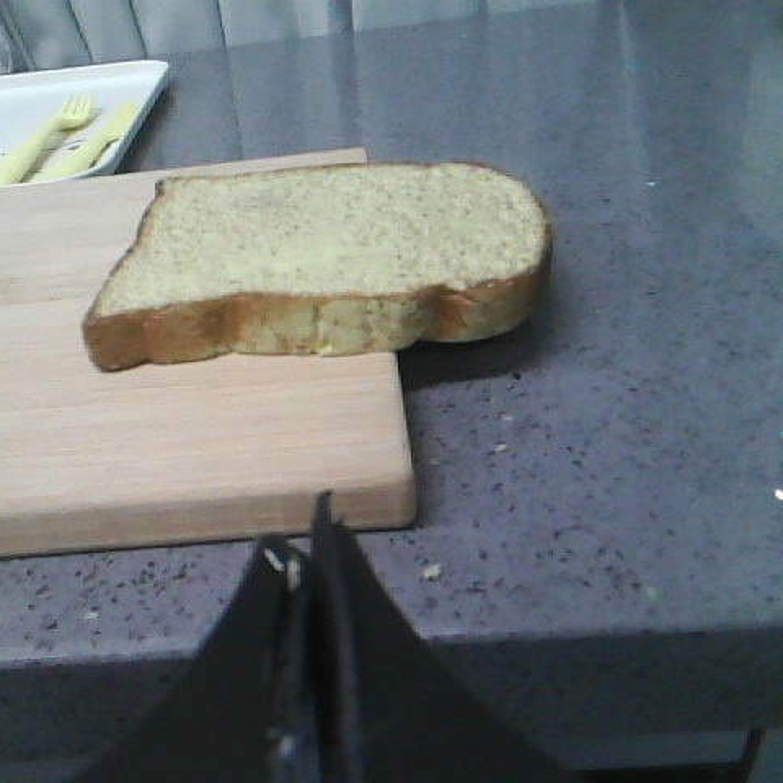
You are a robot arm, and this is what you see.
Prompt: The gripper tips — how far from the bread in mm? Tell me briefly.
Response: Close to 155 mm.

